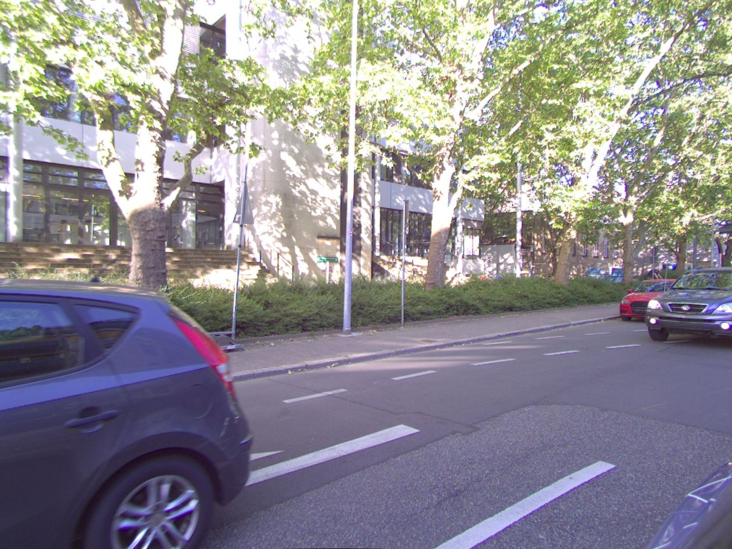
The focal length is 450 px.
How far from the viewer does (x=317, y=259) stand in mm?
20145

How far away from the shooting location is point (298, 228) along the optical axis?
19436mm

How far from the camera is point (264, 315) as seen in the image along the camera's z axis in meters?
9.59

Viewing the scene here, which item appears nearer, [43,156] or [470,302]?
[470,302]

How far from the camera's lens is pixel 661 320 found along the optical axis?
35.4 feet

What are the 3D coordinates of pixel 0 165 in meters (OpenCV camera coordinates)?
(-14.09, -4.05, 16.63)

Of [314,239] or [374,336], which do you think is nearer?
[374,336]

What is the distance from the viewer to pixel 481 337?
11100 mm

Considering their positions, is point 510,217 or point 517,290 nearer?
point 517,290

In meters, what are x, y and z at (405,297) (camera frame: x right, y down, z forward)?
(1.11, 0.63, 12.97)

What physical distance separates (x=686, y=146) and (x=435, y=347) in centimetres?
2729

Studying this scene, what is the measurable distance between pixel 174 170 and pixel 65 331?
751 inches

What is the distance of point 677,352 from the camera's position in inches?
354

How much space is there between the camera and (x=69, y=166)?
1771cm

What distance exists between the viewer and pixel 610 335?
11565 millimetres

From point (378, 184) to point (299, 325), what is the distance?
20.8 m

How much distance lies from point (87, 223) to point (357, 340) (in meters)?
18.1

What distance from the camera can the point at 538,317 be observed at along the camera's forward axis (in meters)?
15.1

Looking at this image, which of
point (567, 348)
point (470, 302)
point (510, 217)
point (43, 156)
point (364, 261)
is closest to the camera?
point (567, 348)

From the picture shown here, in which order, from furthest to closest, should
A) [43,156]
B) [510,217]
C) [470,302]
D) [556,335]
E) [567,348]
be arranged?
[510,217], [43,156], [470,302], [556,335], [567,348]

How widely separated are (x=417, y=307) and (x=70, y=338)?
10.1m

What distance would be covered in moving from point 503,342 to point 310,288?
486cm

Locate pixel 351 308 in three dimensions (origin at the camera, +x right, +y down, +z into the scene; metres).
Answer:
(-0.37, 0.83, 11.59)
